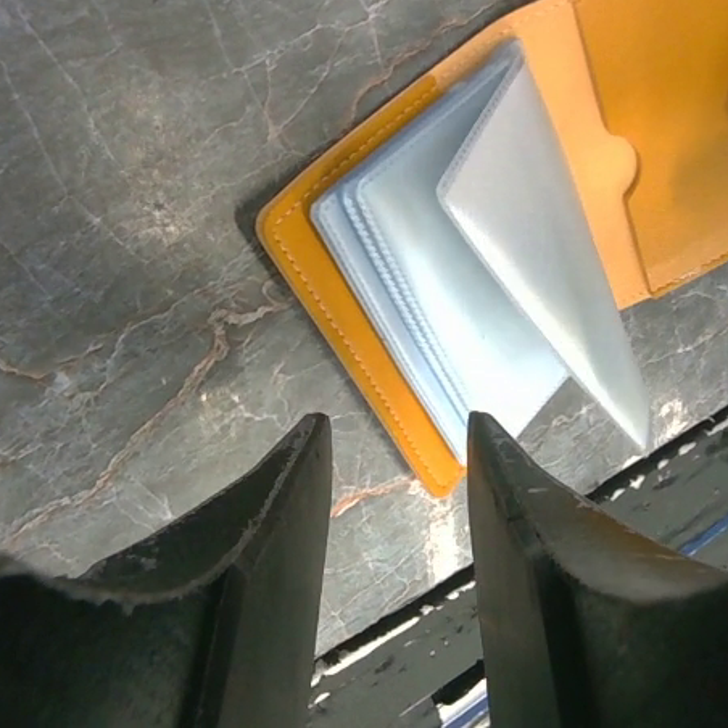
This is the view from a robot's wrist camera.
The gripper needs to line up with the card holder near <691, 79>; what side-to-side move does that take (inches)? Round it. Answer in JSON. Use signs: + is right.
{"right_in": 3}

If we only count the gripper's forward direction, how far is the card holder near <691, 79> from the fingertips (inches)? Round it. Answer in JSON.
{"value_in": 4}

